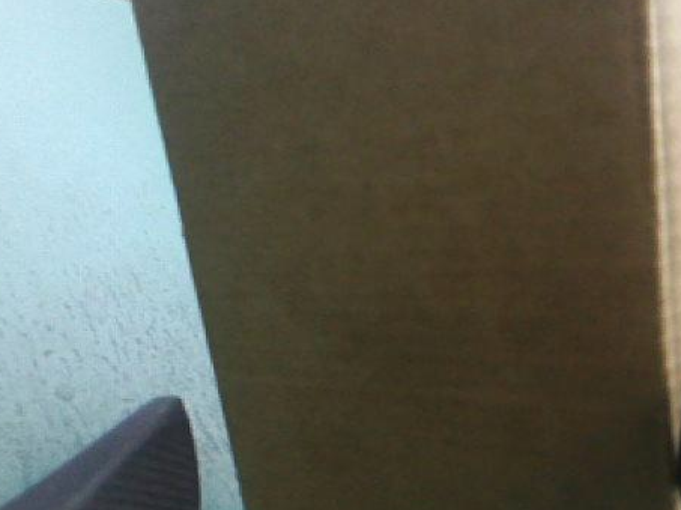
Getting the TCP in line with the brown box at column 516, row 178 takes one centimetre right and four centimetres up.
